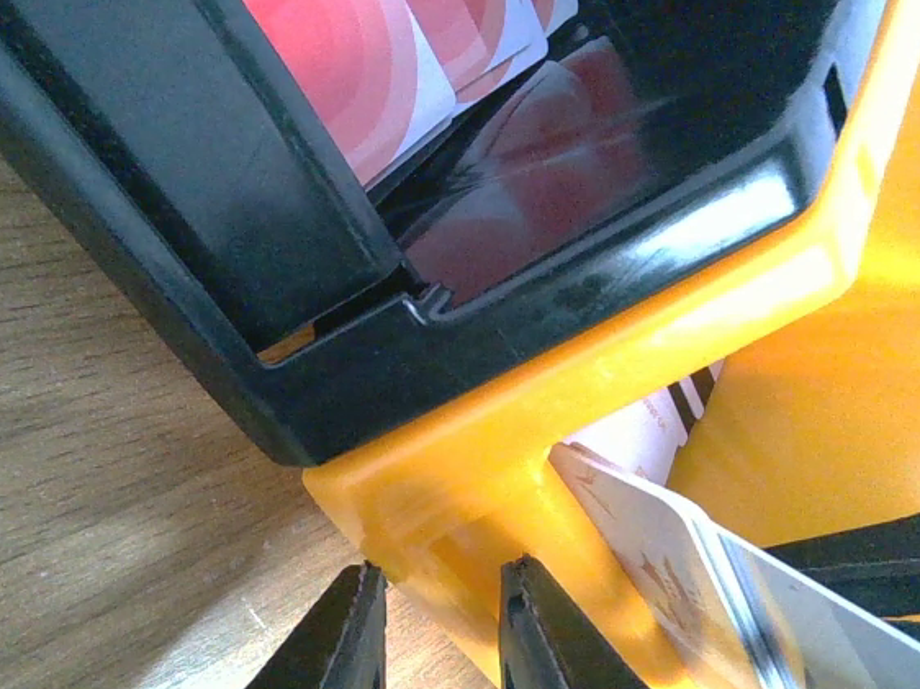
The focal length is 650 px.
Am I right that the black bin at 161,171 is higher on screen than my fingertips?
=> Yes.
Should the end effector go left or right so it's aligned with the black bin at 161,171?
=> Left.
